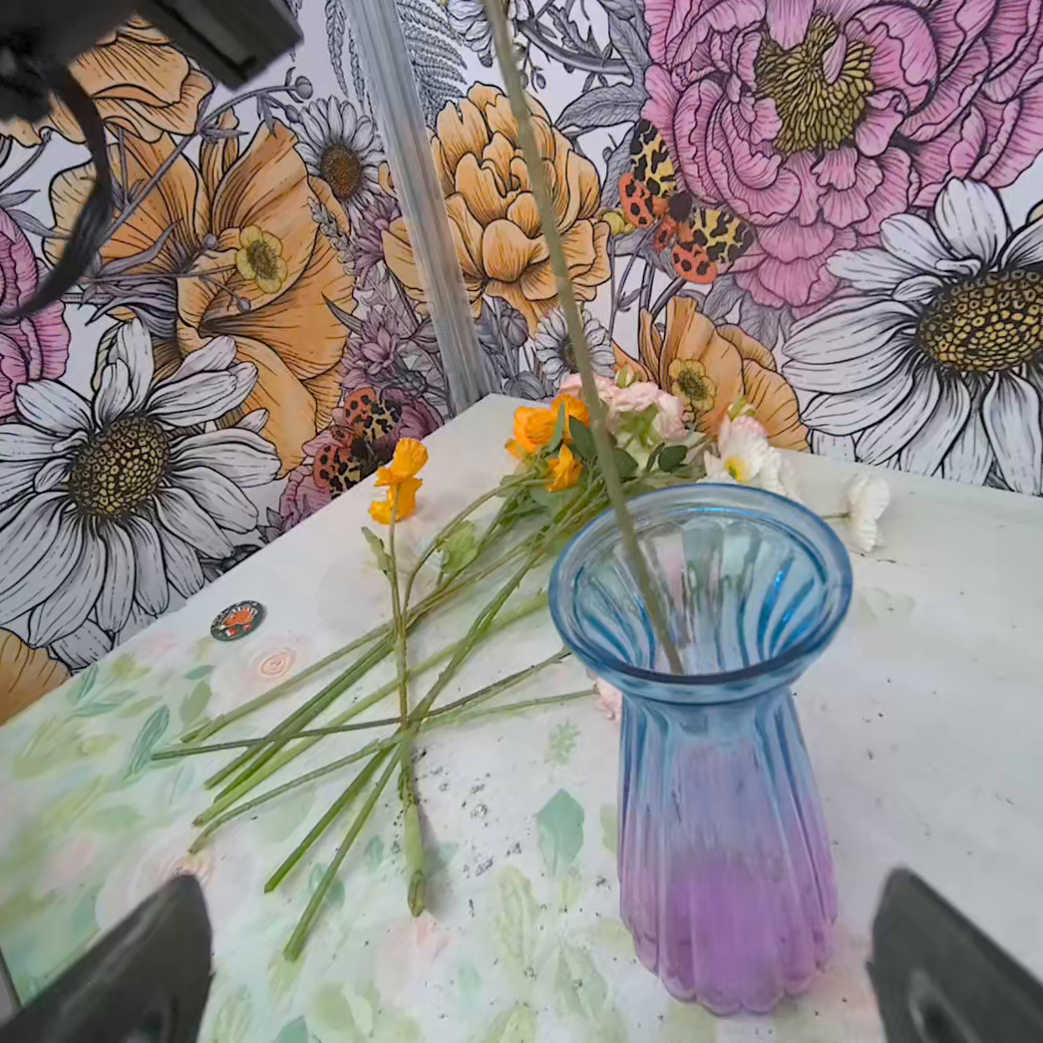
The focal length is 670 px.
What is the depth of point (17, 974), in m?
0.410
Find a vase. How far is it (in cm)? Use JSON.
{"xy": [728, 883], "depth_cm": 26.6}
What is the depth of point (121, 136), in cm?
61.8
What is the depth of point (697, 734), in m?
0.229
